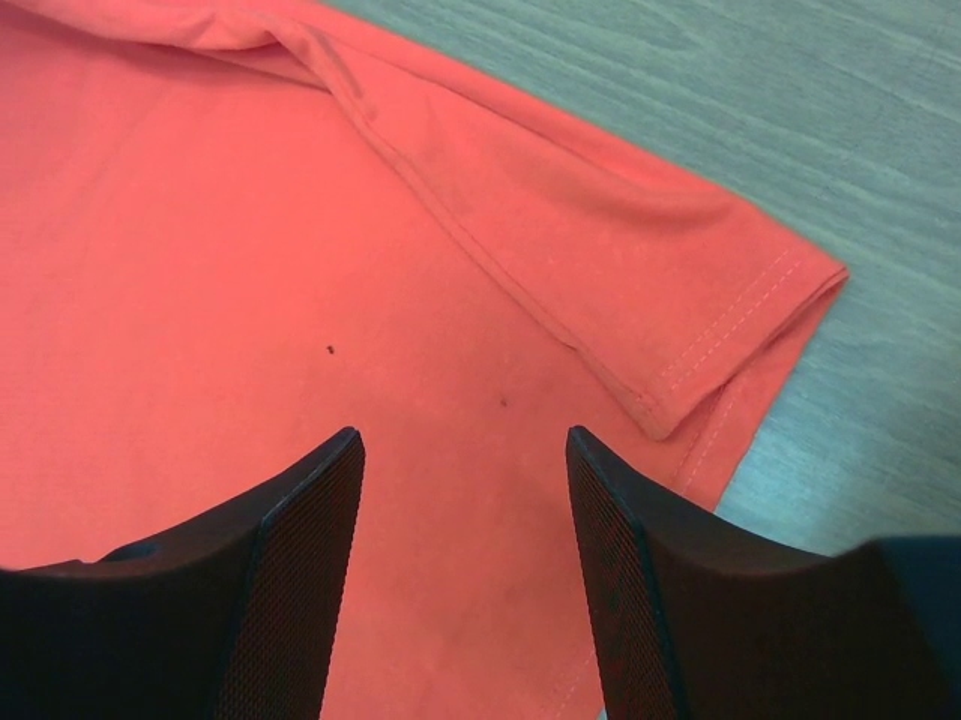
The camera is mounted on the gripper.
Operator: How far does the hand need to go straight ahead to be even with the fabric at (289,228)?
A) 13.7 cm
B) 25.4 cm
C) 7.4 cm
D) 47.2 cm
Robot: A
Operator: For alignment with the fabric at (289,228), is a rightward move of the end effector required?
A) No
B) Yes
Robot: A
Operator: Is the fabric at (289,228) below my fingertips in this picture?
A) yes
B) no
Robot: B
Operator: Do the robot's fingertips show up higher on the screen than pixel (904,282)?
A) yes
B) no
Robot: B
